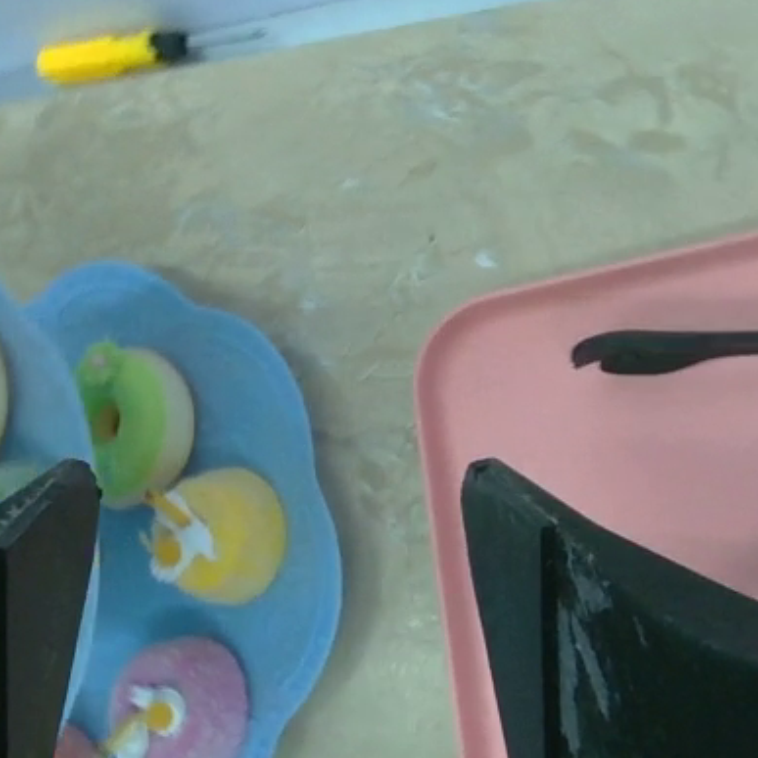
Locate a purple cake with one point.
185,708
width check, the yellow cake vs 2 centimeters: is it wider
yes
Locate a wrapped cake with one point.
I don't see the wrapped cake anywhere in the frame.
